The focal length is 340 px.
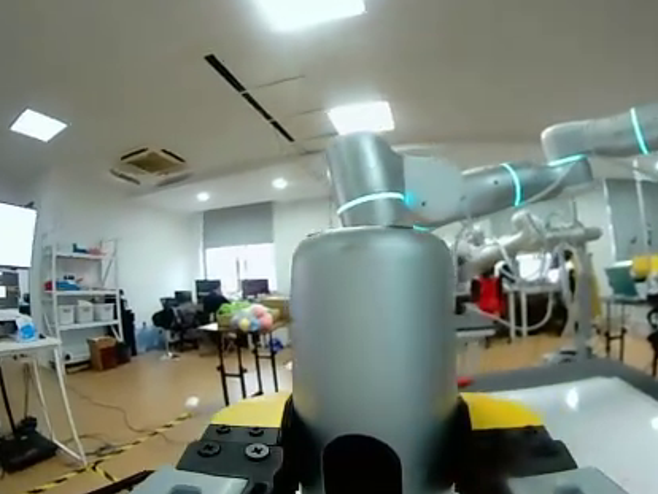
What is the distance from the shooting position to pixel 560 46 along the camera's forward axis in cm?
179.9

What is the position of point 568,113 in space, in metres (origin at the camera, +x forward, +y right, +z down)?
(2.745, 2.512, -1.487)

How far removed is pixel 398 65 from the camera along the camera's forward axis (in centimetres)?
237.7

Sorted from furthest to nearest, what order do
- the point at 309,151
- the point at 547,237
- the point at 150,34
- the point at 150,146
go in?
the point at 309,151
the point at 150,146
the point at 150,34
the point at 547,237

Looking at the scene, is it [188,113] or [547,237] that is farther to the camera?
[188,113]

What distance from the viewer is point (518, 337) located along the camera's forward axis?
399.0 cm

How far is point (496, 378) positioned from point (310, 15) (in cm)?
210.0

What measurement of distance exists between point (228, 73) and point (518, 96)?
263.1 cm

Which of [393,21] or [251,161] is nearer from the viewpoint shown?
[393,21]

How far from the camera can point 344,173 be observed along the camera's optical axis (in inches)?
18.40

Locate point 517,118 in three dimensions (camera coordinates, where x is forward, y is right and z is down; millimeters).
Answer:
(3056, 1998, -1435)

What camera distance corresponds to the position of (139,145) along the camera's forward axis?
10.955 ft

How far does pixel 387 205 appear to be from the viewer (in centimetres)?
44.0

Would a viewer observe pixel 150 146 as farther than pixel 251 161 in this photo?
No

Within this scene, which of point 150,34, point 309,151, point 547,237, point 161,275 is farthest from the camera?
point 161,275

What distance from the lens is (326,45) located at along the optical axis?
6.998ft

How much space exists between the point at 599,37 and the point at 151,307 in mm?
6538

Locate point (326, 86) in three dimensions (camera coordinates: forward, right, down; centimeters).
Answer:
(268.2, -5.9, -138.3)

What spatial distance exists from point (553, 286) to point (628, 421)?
13.936 ft

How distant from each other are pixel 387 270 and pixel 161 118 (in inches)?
138.68

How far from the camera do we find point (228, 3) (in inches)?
63.81

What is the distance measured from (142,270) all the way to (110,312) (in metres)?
1.064

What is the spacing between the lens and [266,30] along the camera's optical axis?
76.15 inches
